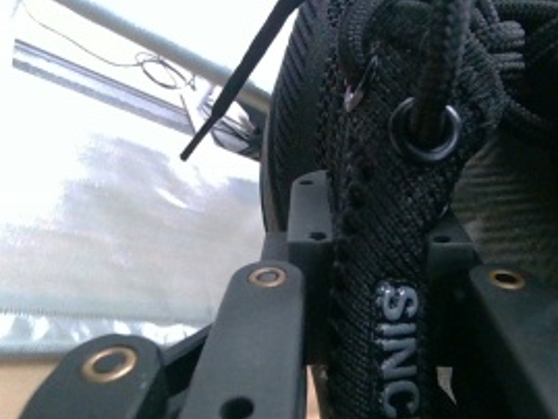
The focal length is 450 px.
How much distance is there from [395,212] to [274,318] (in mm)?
28

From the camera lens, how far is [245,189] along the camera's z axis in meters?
0.552

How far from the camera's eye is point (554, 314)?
0.200 feet

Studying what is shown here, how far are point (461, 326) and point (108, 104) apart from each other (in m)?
0.484

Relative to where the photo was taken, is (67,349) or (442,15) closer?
(442,15)

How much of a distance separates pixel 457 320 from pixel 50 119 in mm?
422

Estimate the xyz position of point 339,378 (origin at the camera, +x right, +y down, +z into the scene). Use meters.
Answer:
(0.010, 0.028, 0.073)

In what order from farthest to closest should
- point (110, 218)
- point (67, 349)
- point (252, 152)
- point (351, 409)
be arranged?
point (252, 152)
point (110, 218)
point (67, 349)
point (351, 409)

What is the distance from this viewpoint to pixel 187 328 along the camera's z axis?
1.122 feet

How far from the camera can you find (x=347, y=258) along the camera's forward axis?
0.078 m

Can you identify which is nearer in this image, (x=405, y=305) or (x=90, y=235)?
(x=405, y=305)

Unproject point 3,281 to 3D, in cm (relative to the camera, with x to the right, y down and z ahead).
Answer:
(-16.2, 4.3, 28.4)

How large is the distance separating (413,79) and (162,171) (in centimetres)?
41.2

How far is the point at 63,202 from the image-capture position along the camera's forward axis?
357 millimetres

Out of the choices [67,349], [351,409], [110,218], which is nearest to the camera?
[351,409]

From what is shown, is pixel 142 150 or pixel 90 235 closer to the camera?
pixel 90 235

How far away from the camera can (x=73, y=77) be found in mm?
487

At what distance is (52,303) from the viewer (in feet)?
0.957

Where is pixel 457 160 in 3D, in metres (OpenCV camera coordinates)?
(0.033, -0.009, 0.079)

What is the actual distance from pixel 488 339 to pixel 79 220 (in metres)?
0.342

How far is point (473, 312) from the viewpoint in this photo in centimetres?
6.8

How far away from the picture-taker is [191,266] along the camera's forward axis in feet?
1.289

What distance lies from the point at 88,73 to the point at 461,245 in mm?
517
